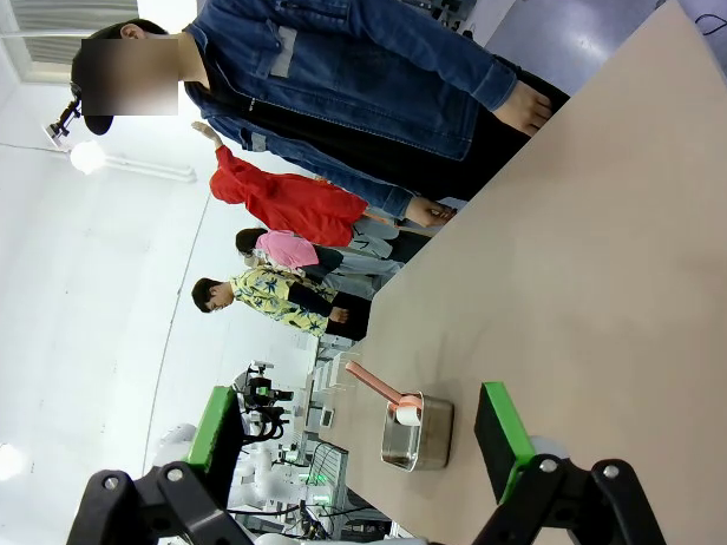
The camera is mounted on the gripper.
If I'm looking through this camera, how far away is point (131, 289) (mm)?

4205 millimeters

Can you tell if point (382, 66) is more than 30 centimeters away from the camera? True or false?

true

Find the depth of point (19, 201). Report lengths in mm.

3889 millimeters

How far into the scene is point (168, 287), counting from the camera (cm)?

435.0 centimeters

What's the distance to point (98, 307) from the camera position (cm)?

404.0 centimeters

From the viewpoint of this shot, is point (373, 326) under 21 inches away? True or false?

false

